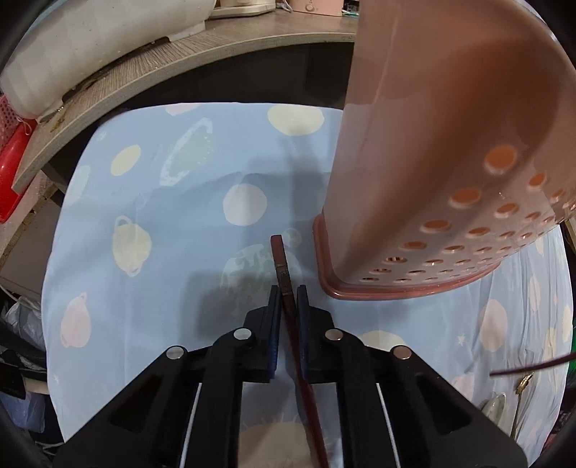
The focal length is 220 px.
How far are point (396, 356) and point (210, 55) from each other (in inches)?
11.94

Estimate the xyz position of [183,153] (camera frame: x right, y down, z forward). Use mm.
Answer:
(-83, -63, 153)

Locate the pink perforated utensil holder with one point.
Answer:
(432,173)

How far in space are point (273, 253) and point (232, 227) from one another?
0.107 ft

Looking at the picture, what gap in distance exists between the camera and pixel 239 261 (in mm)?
135

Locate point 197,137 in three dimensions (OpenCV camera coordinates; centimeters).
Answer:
(-7.4, -7.9, 15.9)

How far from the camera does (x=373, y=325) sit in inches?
4.78

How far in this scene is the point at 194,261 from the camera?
131mm

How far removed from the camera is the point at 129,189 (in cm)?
14.0

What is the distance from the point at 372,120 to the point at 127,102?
266mm

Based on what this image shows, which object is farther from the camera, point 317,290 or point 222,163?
point 222,163

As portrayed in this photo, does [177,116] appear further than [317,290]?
Yes

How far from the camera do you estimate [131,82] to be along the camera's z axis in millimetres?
148

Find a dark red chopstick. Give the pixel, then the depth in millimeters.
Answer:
[284,274], 130 millimeters

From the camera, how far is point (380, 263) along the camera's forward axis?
0.274ft

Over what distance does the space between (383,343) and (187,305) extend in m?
0.123

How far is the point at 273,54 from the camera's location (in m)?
0.240

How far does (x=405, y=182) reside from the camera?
0.163 feet

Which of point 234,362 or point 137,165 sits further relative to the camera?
point 137,165

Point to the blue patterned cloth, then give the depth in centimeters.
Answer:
(161,216), 13.7 centimeters
